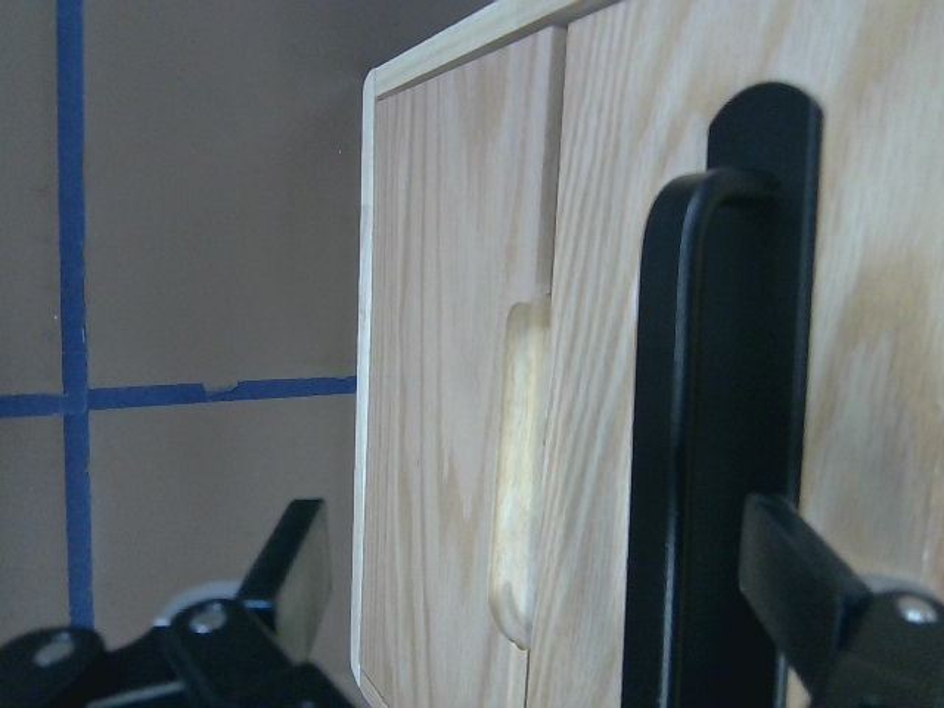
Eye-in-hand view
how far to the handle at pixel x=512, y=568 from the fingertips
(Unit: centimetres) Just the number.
11

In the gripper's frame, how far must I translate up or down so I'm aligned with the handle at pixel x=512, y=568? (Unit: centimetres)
6 down

